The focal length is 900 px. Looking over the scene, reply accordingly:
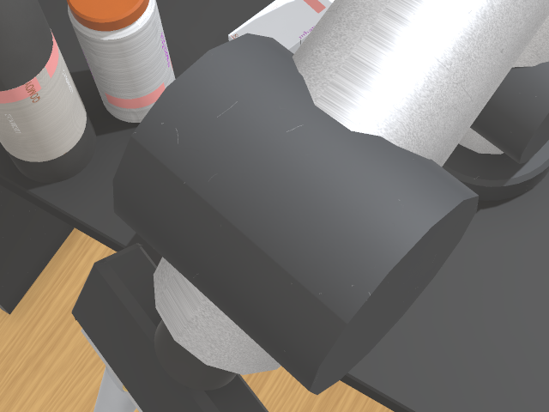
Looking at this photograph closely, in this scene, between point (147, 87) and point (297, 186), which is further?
point (147, 87)

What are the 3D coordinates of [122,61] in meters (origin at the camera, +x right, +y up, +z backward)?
(-0.121, 0.115, -0.712)

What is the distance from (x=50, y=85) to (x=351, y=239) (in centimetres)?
42.5

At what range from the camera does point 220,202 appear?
32.8cm

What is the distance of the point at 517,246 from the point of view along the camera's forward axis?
2.443 ft

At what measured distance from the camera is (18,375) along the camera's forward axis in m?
1.60

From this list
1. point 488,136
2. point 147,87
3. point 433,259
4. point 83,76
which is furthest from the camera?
point 83,76

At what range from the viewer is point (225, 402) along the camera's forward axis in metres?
0.44

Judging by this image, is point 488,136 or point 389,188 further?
point 488,136

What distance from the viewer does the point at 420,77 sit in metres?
0.34

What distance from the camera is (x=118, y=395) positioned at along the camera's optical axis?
503 mm

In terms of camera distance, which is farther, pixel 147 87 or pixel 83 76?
pixel 83 76

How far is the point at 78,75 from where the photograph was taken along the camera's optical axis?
0.83 meters

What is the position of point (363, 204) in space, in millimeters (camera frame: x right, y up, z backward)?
(31, 0, -316)

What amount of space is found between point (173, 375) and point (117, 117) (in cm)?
40.8

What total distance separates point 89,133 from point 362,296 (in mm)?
513

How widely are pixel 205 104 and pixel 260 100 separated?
21 millimetres

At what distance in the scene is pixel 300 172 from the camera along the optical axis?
322 mm

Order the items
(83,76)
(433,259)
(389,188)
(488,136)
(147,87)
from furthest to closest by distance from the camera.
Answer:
(83,76) → (147,87) → (488,136) → (433,259) → (389,188)

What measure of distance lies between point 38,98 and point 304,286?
1.372 feet

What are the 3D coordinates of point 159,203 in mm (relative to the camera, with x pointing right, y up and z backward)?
(-44, 1, -343)

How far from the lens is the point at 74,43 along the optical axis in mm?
845

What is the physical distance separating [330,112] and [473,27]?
6.6cm
